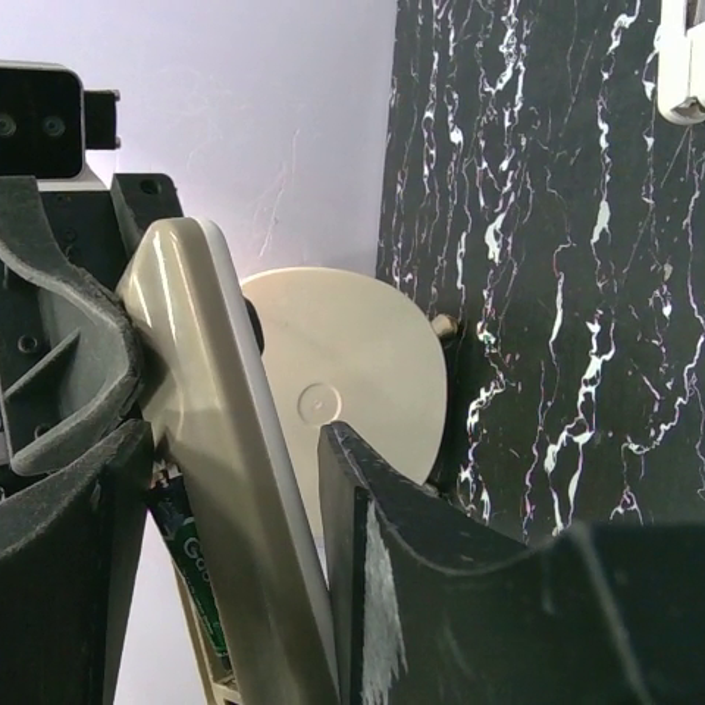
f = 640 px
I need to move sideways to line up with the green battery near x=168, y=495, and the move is 1.4 centimeters left.
